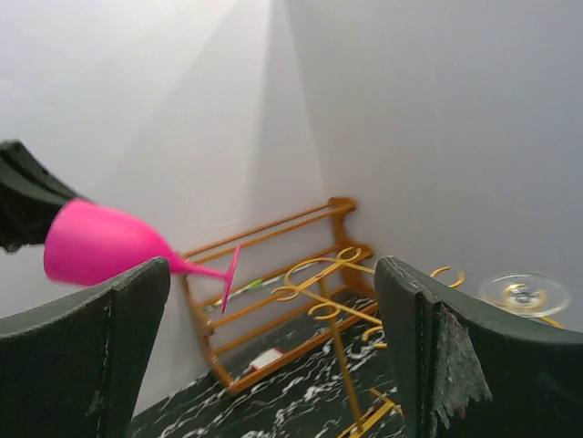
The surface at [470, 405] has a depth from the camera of three inches.
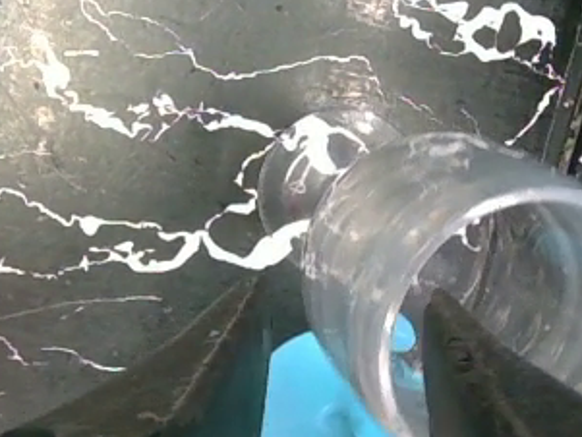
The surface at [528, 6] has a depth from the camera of twelve inches.
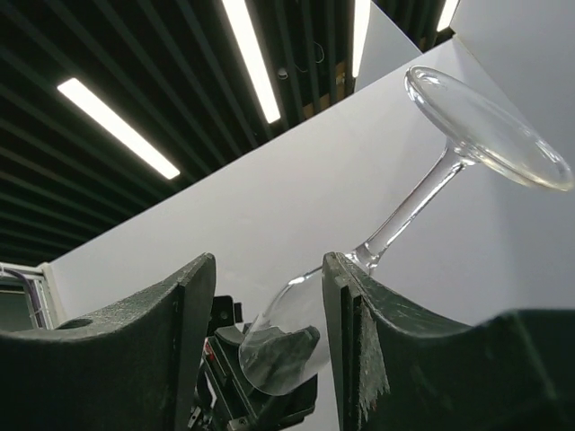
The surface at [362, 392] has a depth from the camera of three inches.
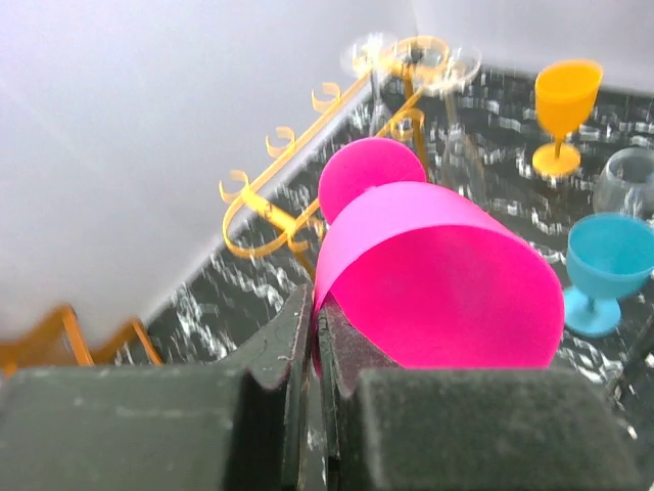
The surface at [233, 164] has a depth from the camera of thirty-three inches.
